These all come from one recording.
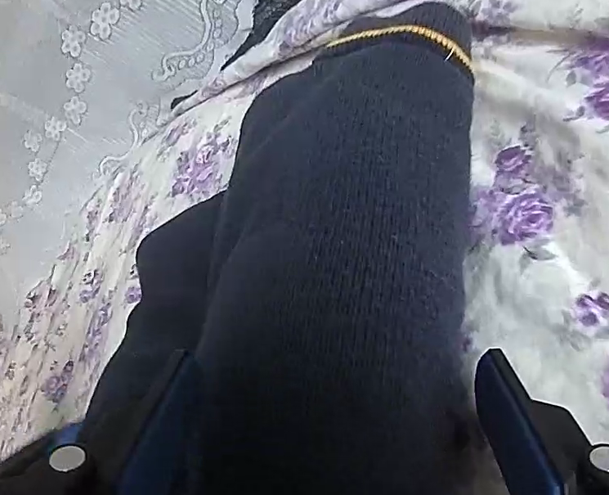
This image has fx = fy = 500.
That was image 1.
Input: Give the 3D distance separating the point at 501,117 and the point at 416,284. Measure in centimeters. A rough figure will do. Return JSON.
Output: {"value_cm": 8}
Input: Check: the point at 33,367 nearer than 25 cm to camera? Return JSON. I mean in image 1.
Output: {"value": false}
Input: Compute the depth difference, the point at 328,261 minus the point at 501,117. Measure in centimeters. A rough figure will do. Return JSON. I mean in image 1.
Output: {"value_cm": -4}
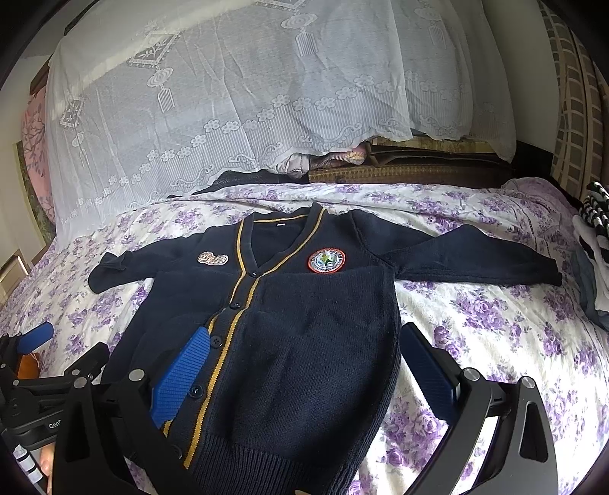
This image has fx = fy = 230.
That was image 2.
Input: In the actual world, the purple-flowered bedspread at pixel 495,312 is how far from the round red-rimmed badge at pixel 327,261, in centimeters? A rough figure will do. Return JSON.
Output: {"value_cm": 23}
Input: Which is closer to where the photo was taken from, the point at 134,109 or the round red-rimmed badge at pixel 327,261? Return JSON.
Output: {"value": "round red-rimmed badge at pixel 327,261"}
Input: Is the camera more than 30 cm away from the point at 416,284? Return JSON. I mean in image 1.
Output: {"value": false}
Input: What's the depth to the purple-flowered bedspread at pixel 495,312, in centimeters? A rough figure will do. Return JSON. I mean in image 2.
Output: {"value_cm": 20}
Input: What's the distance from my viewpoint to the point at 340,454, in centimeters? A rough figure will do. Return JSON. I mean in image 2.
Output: {"value_cm": 11}
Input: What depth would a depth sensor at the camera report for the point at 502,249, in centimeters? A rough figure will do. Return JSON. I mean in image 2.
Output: {"value_cm": 26}
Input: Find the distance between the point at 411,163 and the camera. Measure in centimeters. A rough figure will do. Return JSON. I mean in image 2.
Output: {"value_cm": 58}
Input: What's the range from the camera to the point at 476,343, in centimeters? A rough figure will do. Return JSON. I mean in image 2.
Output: {"value_cm": 17}
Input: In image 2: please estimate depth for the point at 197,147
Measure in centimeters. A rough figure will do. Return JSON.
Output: {"value_cm": 60}
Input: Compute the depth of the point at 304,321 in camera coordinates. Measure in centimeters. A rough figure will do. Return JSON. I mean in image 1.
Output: {"value_cm": 12}
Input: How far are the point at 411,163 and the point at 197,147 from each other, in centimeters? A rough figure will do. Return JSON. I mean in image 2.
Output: {"value_cm": 64}
